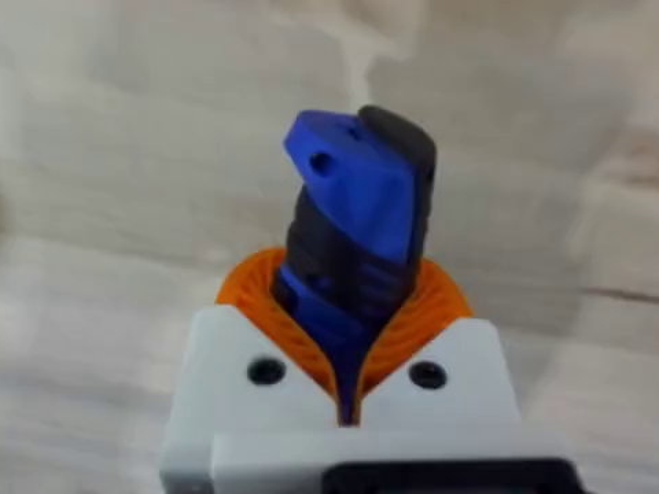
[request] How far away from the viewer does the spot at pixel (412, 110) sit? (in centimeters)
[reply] 24.7
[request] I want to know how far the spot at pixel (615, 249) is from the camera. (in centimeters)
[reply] 27.4
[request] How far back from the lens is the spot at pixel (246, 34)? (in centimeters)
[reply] 23.5
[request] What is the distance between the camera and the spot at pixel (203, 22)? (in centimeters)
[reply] 23.4
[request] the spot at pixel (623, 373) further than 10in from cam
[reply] yes
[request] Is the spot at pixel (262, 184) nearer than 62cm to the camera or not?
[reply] yes
